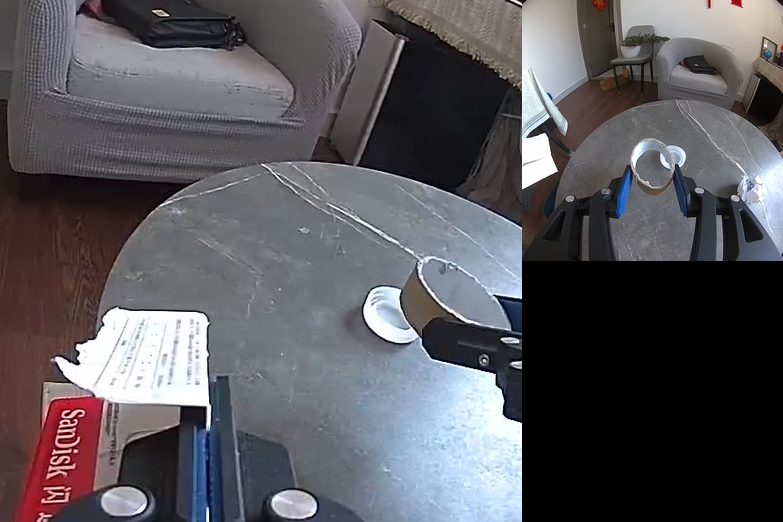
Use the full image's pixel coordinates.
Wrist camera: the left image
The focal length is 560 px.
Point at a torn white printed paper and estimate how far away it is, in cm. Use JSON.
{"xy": [152, 357], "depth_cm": 11.8}
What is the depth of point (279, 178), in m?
0.449
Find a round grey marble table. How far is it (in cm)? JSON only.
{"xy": [302, 239], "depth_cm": 38.5}
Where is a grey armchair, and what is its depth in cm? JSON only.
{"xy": [175, 48], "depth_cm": 119.1}
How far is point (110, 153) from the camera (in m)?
1.136
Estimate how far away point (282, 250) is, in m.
0.367
